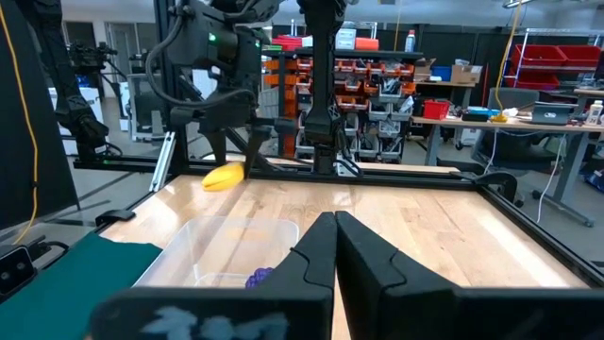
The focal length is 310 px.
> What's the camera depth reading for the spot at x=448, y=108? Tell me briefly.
It's 2.39 m away.
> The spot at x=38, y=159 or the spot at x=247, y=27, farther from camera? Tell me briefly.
The farther one is the spot at x=38, y=159.
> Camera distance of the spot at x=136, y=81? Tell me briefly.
3.26 m.
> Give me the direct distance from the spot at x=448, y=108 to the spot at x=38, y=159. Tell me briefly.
Around 2.97 m.
